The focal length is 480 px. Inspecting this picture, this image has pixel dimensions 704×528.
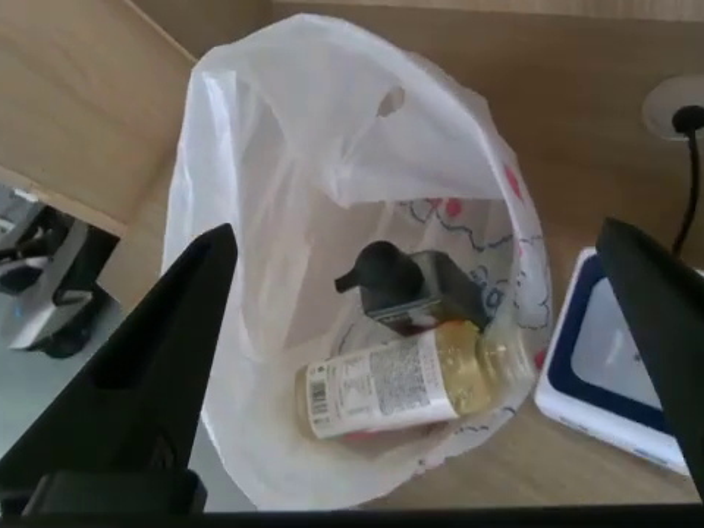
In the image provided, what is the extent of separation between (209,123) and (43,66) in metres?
0.418

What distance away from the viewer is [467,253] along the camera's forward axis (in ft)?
1.312

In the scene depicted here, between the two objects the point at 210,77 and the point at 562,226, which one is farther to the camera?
the point at 562,226

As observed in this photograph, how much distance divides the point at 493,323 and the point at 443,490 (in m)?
0.127

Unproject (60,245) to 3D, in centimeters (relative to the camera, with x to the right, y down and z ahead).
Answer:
(-103.6, -6.6, 174.8)

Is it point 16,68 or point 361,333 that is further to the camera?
point 16,68

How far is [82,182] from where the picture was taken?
65.6 cm

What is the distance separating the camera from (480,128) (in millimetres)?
287

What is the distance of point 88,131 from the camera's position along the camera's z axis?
0.632 meters

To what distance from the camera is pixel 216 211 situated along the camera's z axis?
11.96 inches

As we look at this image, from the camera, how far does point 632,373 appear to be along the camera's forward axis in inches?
10.05

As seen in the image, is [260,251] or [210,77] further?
[260,251]

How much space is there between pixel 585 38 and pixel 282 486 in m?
0.453

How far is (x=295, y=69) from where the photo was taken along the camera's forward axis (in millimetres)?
322

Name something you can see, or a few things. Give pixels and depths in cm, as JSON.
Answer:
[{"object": "bag", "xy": [276, 191], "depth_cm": 40.8}, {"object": "dark bottle", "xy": [408, 283], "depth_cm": 30.9}]

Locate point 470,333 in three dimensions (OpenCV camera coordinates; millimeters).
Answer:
(87, 51, 346)

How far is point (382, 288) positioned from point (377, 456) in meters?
0.138

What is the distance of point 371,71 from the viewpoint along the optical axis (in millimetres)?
348
